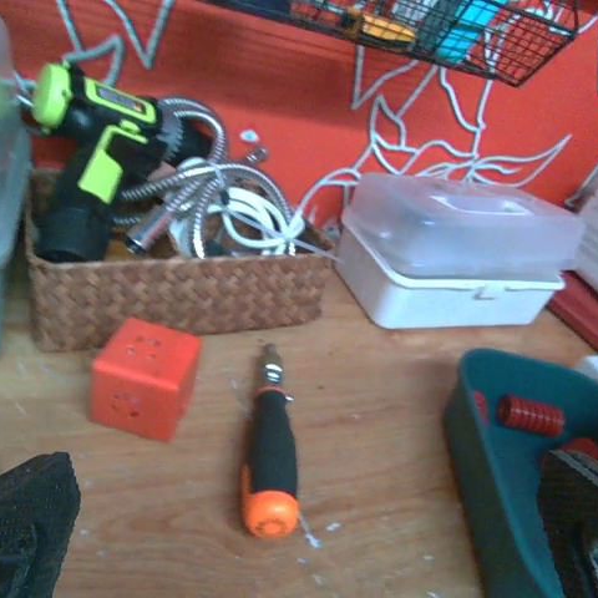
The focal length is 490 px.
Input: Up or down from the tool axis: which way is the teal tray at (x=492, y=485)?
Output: Down
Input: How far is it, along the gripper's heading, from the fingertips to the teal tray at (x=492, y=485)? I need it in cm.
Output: 16.5 cm
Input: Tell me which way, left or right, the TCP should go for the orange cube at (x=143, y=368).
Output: Left
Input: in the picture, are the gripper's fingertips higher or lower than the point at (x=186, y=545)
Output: Higher
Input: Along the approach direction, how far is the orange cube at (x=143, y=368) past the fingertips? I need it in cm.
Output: 20.1 cm
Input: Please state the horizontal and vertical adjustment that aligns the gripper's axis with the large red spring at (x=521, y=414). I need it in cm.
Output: 19.6 cm to the right / 21.0 cm down
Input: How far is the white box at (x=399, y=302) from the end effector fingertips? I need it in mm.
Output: 436 mm
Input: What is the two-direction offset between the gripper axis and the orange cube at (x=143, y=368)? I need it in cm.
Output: 11.0 cm to the left / 10.6 cm down
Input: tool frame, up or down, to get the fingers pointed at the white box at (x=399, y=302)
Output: Down
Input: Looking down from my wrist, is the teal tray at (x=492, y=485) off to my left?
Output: No
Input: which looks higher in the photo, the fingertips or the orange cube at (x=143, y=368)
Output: The orange cube at (x=143, y=368)
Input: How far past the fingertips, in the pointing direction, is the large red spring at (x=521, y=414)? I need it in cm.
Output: 28.8 cm
